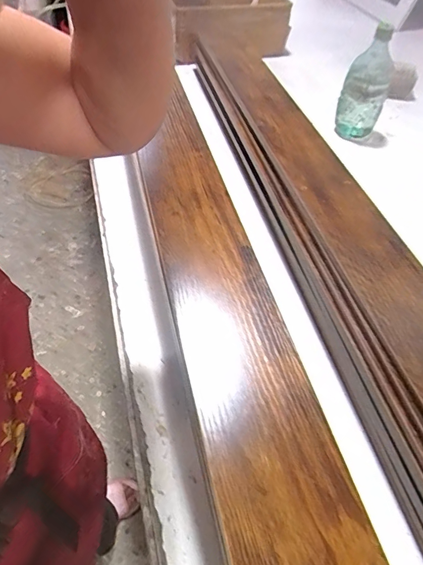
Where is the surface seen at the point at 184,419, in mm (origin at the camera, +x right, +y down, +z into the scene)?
(-31, 155, 453)

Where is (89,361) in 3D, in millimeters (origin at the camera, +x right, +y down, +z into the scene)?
(-445, 287, 1462)

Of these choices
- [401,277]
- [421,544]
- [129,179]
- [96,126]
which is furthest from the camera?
[129,179]

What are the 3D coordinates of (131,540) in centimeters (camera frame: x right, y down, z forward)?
(-22.1, 71.3, 110.7)

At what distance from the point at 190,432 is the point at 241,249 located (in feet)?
0.685

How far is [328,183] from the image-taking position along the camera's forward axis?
1.872ft

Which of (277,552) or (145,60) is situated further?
(277,552)

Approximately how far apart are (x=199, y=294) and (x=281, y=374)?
0.110 m

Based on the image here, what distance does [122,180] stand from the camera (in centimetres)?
73.1

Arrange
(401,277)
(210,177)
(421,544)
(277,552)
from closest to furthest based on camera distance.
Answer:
1. (277,552)
2. (421,544)
3. (401,277)
4. (210,177)

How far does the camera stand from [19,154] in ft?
6.925

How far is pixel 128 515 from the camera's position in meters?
1.139

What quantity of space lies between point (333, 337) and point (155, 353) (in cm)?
22.5

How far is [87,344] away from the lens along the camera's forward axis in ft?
4.919

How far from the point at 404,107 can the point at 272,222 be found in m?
0.480

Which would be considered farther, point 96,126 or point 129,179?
point 129,179

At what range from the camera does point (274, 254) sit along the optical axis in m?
0.643

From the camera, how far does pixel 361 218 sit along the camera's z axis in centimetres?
52.4

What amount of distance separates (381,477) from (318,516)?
0.196 meters

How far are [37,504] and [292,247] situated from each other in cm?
43.9

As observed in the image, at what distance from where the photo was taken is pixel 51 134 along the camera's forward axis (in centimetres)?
30.0

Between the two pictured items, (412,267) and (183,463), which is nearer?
(183,463)

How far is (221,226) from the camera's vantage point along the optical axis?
0.453m
